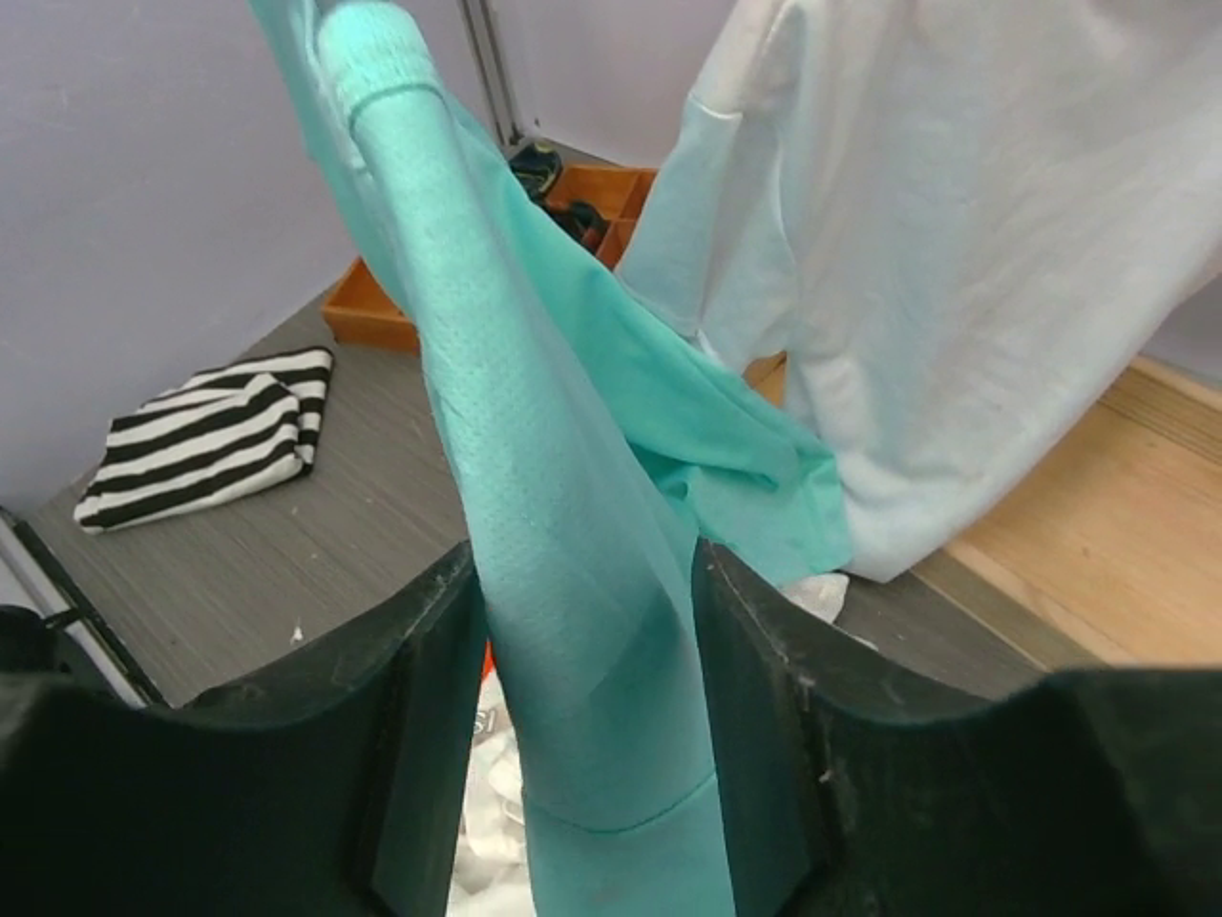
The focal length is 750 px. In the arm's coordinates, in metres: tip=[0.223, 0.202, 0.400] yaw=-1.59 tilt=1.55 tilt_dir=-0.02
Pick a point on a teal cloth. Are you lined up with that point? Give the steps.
Teal cloth: at (566, 392)
Going straight down, the gripper lands at: (589, 556)
Offset right in the picture ≈ 0.002 m
Offset up in the picture ≈ 0.011 m
Picture right, in the arm's axes = (cos(yaw), sin(yaw)) = (cos(-1.59), sin(-1.59)) = (-0.019, -1.000)
Picture up, in the arm's axes = (-sin(yaw), cos(yaw)) = (1.000, -0.019)
Move = offset right · picture right + offset up · picture up = 0.002 · (-0.019, -1.000) + 0.011 · (1.000, -0.019) = (0.011, -0.002) m
Target = tip + move = (0.223, 0.202) + (0.011, -0.002) = (0.234, 0.200) m
Length of the move = √(0.011² + (-0.002)²) = 0.011 m
Lined up (within 0.02 m)? 0.011 < 0.02, so yes
